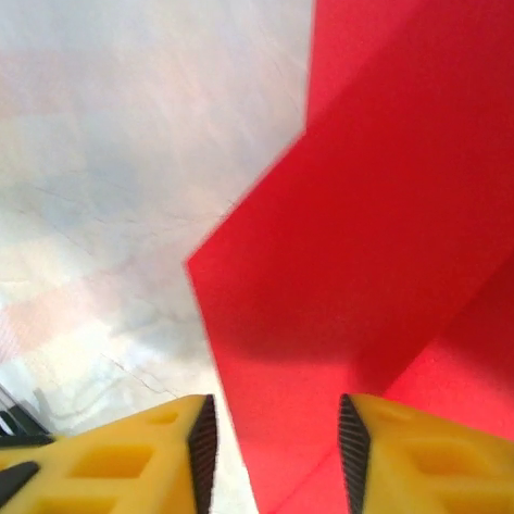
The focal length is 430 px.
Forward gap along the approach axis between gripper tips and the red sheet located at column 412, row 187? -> 2.2 centimetres
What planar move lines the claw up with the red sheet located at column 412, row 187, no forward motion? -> 2.9 centimetres right, 4.5 centimetres up
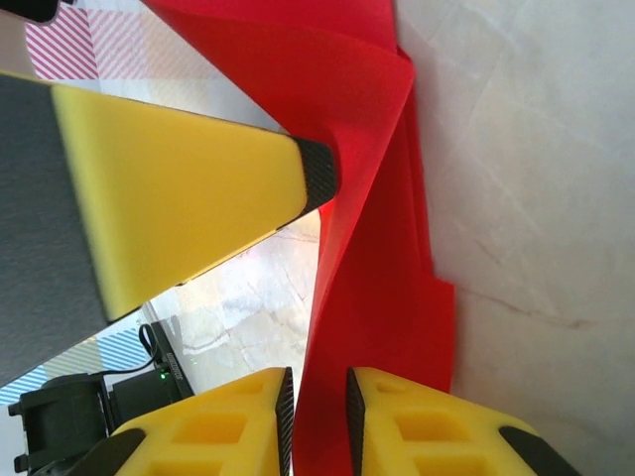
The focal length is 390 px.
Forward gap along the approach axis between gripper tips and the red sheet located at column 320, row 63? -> 2.7 centimetres
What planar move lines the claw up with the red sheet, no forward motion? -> 0.0 centimetres right, 6.9 centimetres up
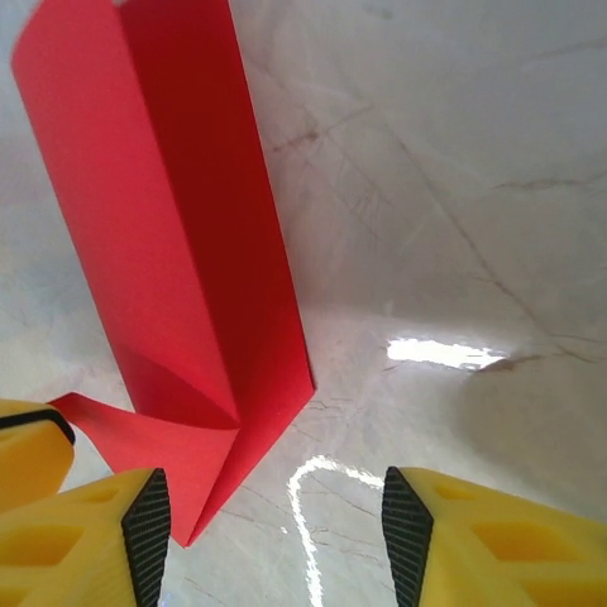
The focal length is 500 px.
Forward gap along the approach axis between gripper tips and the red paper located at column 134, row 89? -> 3.2 centimetres
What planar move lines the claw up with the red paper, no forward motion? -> 2.6 centimetres left, 6.8 centimetres up
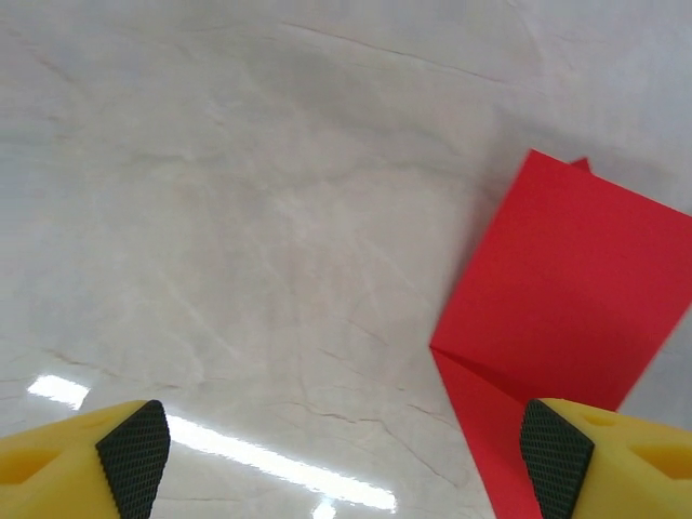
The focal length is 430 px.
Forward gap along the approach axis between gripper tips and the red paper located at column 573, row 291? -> 9.4 centimetres
